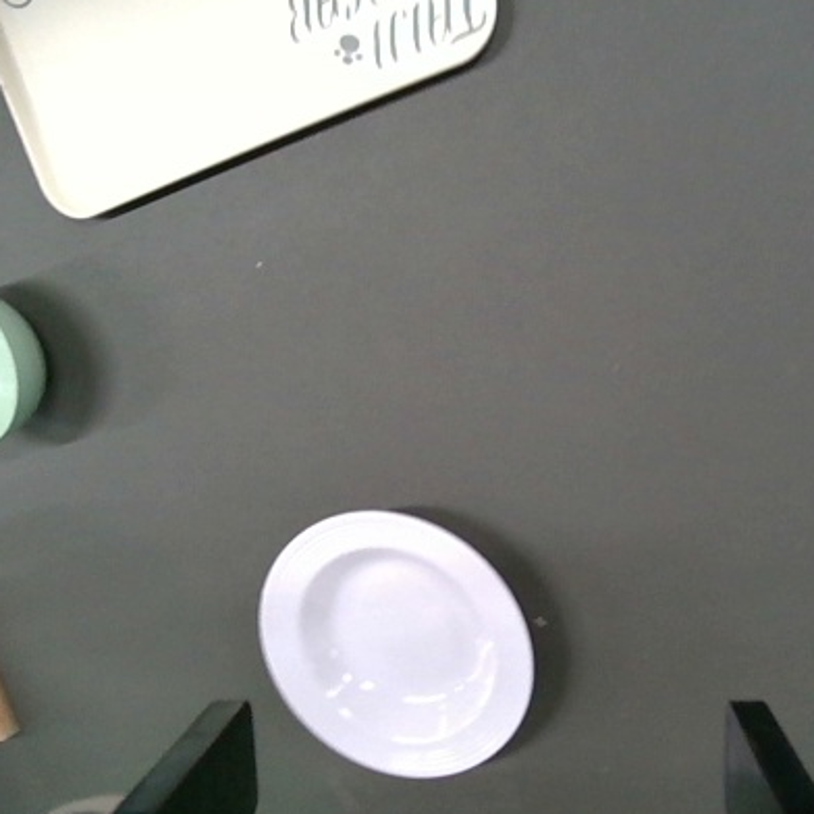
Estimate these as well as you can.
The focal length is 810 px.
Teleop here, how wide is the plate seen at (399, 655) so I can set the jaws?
217 mm
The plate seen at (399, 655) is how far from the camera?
628 mm
